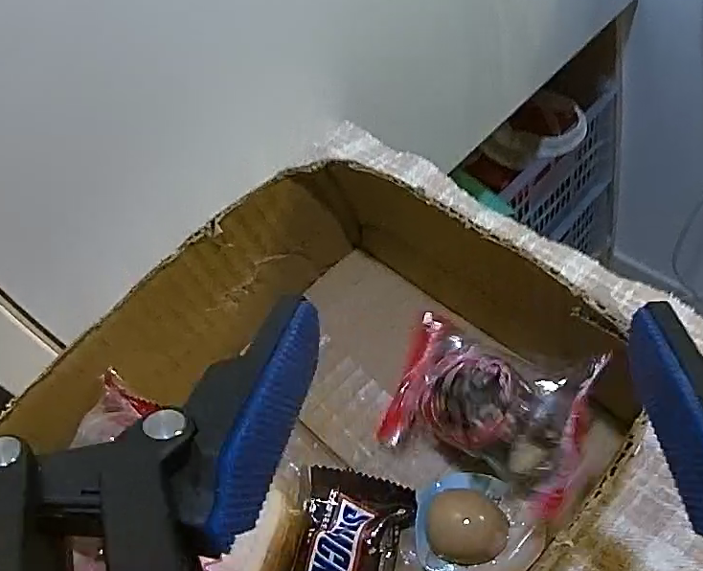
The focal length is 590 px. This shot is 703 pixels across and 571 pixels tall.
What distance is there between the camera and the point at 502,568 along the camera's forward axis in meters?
0.182

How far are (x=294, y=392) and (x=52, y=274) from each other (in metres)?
0.241

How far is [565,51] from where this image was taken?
0.496 metres

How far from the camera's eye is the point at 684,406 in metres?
0.079

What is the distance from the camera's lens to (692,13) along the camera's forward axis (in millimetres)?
495

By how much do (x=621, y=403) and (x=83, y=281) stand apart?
27.2cm

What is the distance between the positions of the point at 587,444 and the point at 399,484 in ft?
0.224

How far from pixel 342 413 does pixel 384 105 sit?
0.233 metres

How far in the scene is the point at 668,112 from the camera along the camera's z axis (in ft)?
2.039

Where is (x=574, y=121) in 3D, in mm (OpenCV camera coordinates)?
(243, -177, 596)

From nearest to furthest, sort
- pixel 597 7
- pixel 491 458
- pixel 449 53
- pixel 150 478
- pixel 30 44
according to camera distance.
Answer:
pixel 150 478, pixel 491 458, pixel 30 44, pixel 449 53, pixel 597 7

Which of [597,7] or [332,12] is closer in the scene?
[332,12]

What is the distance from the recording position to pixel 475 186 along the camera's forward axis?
62.2 centimetres

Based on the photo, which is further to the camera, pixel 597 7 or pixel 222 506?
pixel 597 7

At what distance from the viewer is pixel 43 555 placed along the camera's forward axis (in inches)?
2.65

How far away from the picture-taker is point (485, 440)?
18.7cm

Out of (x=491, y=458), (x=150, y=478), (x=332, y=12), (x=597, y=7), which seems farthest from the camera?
(x=597, y=7)

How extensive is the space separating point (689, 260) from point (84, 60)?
82.5cm

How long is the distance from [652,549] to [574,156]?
57.9 centimetres

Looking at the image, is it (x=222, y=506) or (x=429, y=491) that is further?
(x=429, y=491)

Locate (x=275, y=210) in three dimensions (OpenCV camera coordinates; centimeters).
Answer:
(-3.3, -3.1, 24.9)

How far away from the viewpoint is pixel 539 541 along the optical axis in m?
0.184

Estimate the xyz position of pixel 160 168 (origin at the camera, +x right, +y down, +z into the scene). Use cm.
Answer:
(-10.5, -5.8, 30.5)
